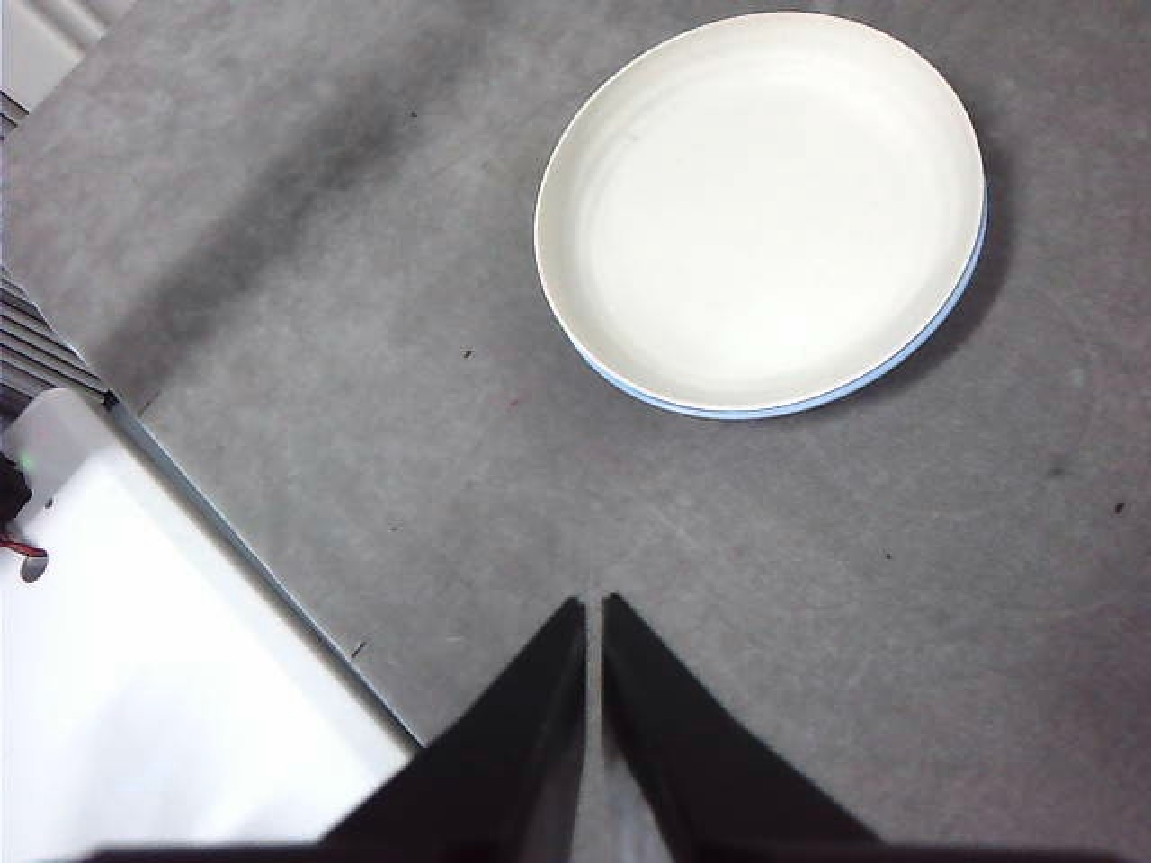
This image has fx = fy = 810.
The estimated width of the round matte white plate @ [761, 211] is 19.8 cm.
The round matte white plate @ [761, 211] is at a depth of 39.2 cm.
